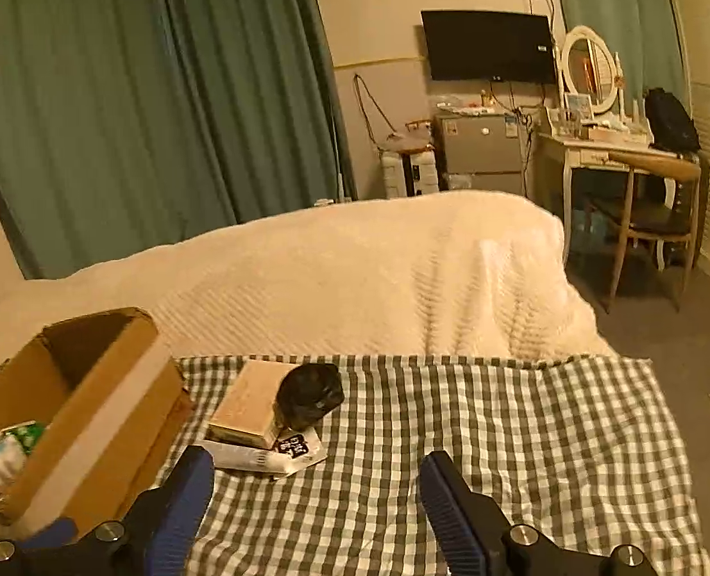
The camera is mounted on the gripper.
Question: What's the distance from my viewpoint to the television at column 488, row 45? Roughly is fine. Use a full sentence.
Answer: From the viewpoint of this photo, the television at column 488, row 45 is 71 in away.

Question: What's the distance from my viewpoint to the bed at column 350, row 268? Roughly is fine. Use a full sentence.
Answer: From the viewpoint of this photo, the bed at column 350, row 268 is 23 in away.

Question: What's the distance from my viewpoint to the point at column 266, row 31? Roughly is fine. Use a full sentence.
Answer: From the viewpoint of this photo, the point at column 266, row 31 is 78 in away.

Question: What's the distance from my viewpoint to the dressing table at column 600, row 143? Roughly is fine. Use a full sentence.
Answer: From the viewpoint of this photo, the dressing table at column 600, row 143 is 64 in away.

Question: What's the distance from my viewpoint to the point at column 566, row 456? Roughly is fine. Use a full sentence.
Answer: From the viewpoint of this photo, the point at column 566, row 456 is 12 in away.

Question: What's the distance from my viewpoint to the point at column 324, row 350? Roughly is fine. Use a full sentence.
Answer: From the viewpoint of this photo, the point at column 324, row 350 is 19 in away.

